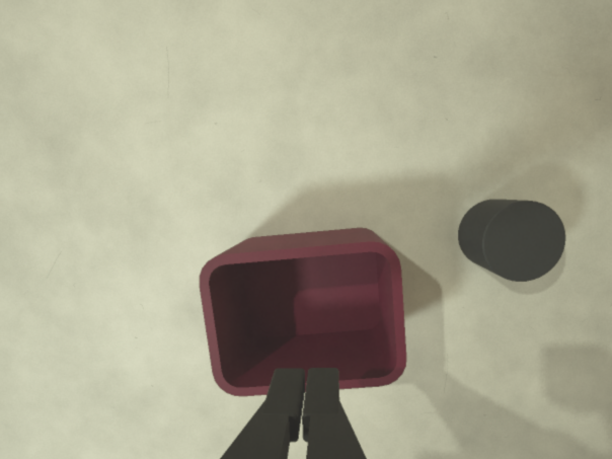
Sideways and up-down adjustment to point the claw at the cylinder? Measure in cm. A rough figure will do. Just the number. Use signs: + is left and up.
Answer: (-11, +4)
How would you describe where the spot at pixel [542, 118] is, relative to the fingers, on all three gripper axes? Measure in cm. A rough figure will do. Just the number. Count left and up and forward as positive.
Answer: (-14, +11, +12)
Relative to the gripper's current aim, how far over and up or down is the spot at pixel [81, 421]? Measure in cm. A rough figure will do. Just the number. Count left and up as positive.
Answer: (+18, -10)
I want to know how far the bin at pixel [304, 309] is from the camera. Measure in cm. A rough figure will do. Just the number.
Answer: 23
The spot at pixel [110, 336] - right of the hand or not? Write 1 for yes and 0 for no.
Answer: 0
